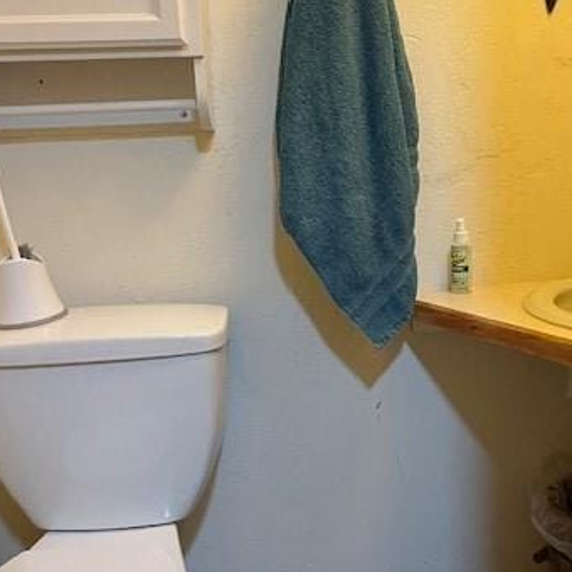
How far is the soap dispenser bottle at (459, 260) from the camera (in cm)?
148.6
